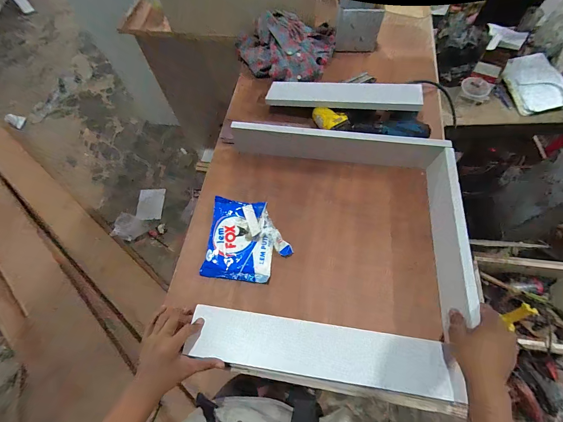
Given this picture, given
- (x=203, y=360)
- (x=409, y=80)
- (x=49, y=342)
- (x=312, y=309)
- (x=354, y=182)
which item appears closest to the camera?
(x=203, y=360)

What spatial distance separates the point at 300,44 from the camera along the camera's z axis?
802mm

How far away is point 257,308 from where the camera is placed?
55.4 centimetres

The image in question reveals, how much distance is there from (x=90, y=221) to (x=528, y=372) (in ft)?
7.663

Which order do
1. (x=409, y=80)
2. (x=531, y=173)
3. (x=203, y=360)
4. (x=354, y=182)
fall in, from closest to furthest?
(x=203, y=360), (x=354, y=182), (x=409, y=80), (x=531, y=173)

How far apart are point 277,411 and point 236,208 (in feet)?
1.330

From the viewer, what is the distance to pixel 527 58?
104.2 cm

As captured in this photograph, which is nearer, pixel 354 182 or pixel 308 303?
pixel 308 303

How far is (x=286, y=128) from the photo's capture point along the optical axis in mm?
644

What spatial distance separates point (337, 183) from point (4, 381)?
5.965 feet

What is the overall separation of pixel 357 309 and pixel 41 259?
1804mm

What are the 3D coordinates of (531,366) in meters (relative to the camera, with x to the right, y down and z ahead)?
(1.023, 0.637, 1.119)

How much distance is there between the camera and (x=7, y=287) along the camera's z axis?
143.8cm

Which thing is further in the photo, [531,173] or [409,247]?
[531,173]

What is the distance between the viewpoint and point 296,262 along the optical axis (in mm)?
590

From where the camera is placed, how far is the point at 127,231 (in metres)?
1.590

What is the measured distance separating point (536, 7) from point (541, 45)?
0.536 feet

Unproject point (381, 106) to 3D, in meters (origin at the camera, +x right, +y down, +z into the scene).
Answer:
(0.256, -0.268, 0.698)

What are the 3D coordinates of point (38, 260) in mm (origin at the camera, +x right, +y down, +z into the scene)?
(-1365, 280, 1531)

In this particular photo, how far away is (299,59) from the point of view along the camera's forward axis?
0.780 metres

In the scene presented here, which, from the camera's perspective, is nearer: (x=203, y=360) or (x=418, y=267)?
(x=203, y=360)

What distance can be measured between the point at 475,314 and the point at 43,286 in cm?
196.9

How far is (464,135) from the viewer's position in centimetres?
116.7
